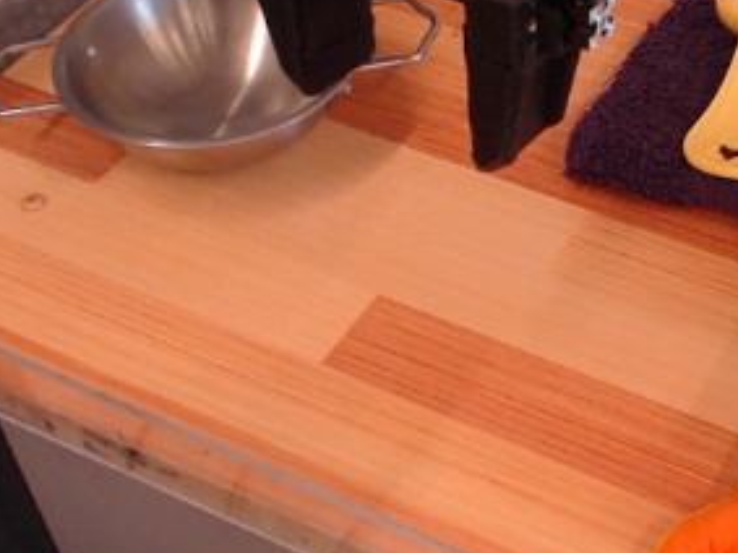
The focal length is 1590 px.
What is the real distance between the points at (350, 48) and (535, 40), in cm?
7.5
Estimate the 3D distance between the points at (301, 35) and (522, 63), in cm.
6.7
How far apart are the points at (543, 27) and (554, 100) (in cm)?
3.6
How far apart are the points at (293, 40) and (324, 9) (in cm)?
1.1
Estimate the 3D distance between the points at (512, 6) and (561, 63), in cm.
3.8
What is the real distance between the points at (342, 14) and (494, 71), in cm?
6.2
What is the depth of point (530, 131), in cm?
36.5
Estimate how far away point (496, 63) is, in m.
0.34
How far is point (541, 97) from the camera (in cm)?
36.4
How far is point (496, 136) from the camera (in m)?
0.35
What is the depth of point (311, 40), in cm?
37.6
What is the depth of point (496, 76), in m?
0.34
